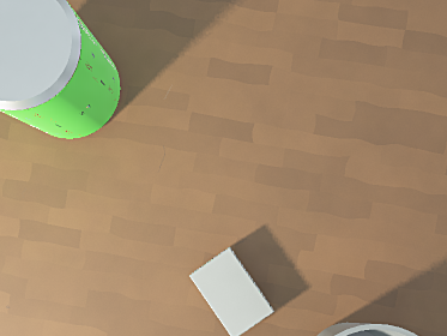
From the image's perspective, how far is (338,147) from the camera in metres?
0.399

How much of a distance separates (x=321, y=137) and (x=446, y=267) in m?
0.128

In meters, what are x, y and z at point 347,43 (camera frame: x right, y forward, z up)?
(0.091, 0.406, 0.090)

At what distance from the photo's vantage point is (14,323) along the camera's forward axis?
391 millimetres

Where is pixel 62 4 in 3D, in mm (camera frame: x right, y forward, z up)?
(-89, 300, 89)

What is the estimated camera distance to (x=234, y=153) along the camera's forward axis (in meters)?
0.400

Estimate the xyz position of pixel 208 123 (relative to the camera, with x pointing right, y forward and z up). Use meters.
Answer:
(-0.012, 0.403, 0.033)

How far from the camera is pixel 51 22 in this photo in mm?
299

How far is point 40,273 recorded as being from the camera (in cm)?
39.4

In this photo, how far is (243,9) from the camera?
1.347ft

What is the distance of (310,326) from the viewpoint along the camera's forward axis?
1.268 feet

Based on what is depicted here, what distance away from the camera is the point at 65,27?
0.978 ft

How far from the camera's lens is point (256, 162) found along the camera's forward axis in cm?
39.9
